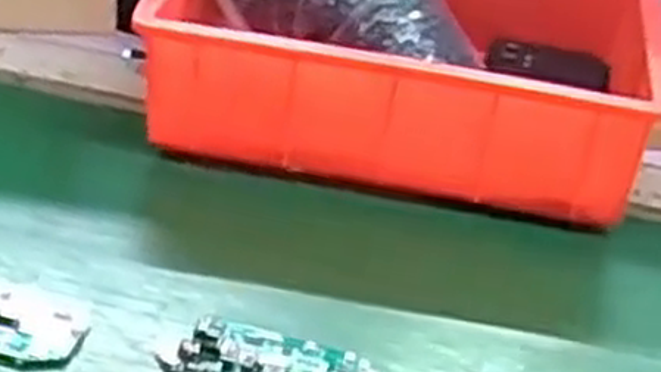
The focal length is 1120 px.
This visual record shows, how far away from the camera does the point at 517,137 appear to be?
598 millimetres

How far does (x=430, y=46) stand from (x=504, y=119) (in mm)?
70

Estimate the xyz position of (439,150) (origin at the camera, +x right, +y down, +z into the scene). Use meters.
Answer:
(0.060, -0.019, 0.609)

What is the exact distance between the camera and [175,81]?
0.613 m

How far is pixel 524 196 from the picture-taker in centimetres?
60.5

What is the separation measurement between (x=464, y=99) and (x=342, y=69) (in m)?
0.068

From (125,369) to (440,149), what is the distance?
209mm

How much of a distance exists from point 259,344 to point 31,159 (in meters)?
0.229

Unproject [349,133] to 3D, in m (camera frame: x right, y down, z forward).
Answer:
(0.011, -0.029, 0.612)

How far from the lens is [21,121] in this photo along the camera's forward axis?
68.1 cm

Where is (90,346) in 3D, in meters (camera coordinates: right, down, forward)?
(-0.112, 0.075, 0.523)

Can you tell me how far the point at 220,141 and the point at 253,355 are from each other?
0.151 meters

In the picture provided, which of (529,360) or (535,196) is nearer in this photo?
(529,360)

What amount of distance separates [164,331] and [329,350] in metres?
0.079

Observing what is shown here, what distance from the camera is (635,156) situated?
589mm

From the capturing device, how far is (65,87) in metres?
0.689

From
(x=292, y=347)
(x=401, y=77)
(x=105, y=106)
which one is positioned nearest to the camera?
(x=292, y=347)

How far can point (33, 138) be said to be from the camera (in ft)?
2.225

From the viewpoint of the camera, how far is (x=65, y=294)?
0.543m

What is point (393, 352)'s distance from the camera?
0.533m

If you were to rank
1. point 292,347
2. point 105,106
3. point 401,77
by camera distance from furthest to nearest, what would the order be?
1. point 105,106
2. point 401,77
3. point 292,347

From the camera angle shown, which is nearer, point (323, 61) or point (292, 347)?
point (292, 347)

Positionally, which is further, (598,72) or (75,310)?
(598,72)
